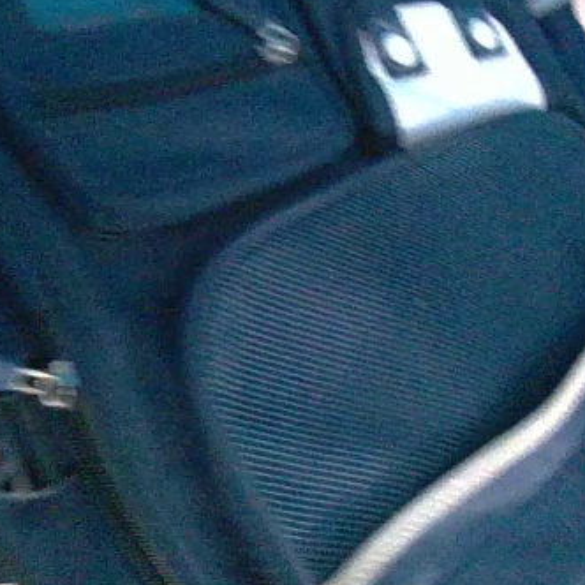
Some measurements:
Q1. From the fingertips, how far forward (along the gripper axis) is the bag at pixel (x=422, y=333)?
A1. Approximately 12.6 cm.

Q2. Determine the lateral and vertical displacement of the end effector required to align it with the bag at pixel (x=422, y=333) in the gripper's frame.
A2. It's 3.7 cm right and 4.6 cm down.

